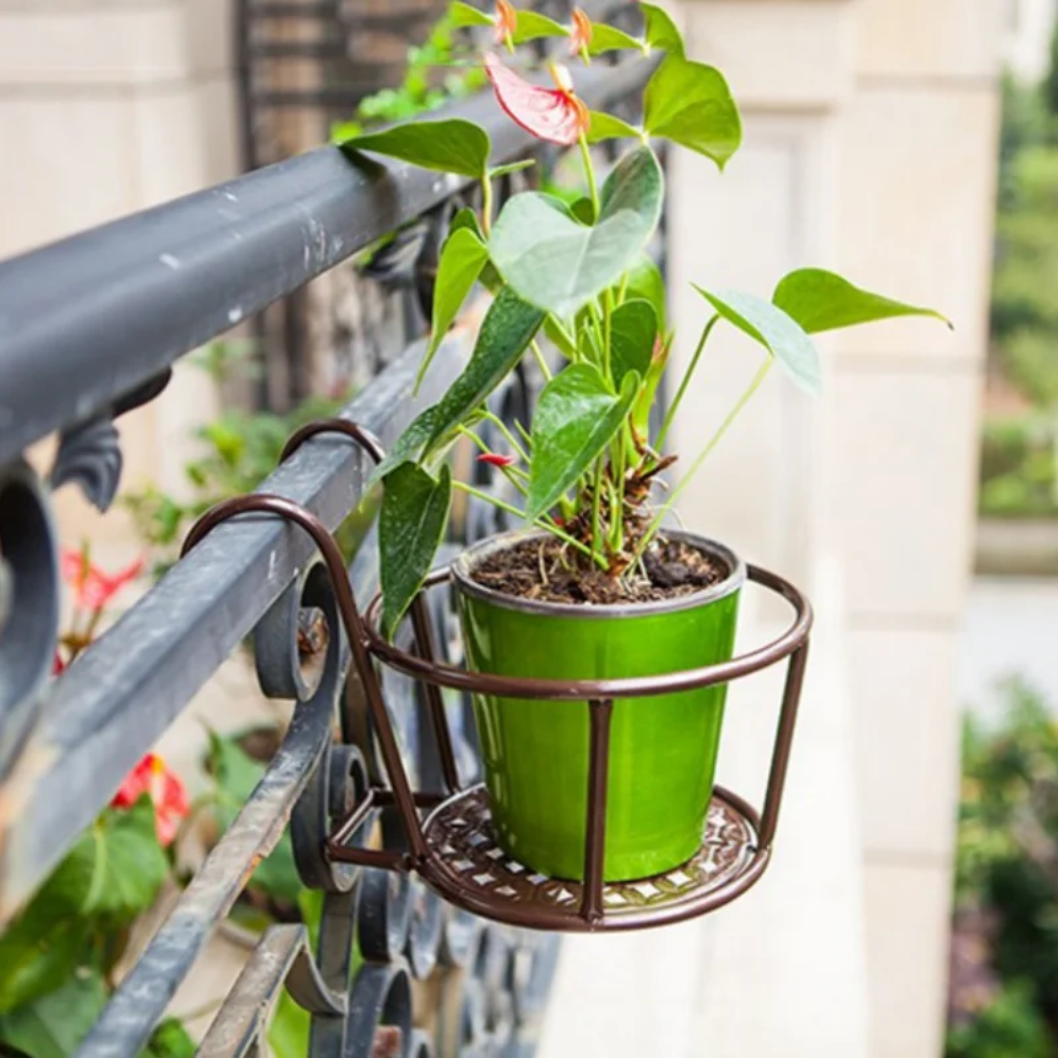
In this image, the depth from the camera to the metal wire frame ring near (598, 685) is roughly 41.9 inches.
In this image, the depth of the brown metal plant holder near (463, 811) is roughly 48.4 inches.
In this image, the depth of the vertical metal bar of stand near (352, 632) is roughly 43.1 inches.
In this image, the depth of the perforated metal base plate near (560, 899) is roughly 44.7 inches.
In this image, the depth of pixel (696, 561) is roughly 47.1 inches.
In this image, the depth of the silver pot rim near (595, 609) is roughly 43.4 inches.
